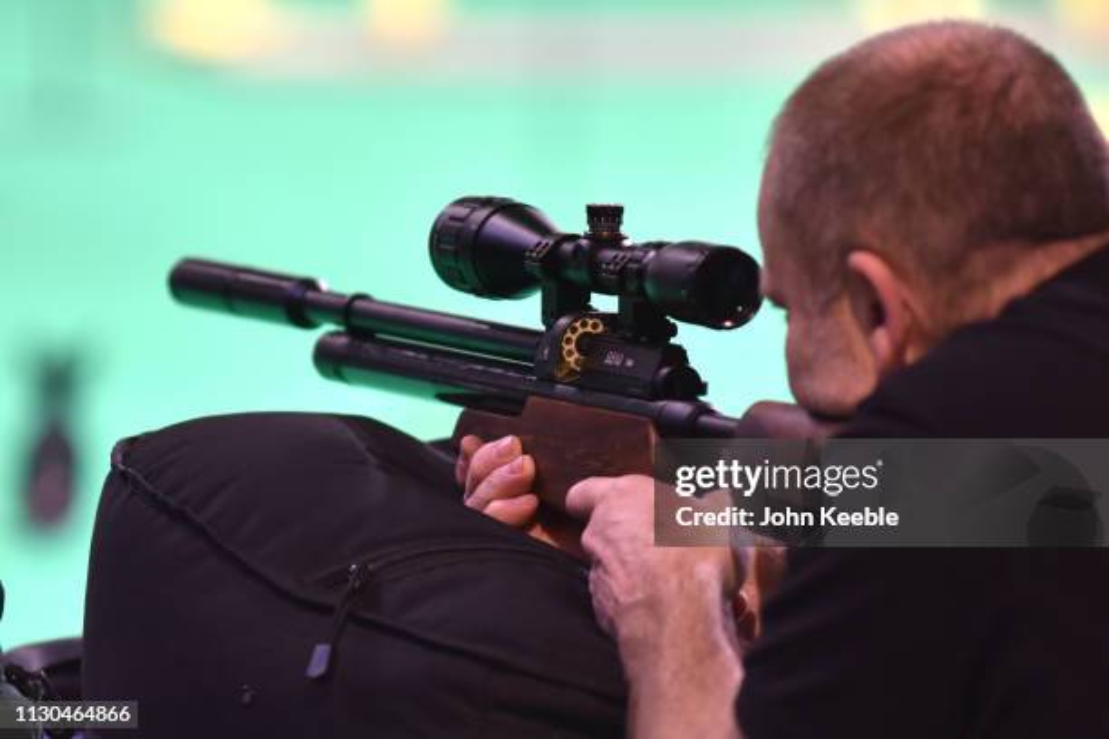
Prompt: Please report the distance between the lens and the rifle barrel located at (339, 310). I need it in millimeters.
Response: 2107

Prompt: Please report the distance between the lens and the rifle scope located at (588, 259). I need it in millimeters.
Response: 1887

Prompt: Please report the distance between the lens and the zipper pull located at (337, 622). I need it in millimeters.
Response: 1721

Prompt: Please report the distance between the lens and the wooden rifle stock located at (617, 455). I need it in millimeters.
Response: 1837

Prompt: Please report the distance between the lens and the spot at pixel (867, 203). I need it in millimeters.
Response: 1570

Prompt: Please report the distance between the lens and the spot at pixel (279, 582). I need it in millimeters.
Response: 1765

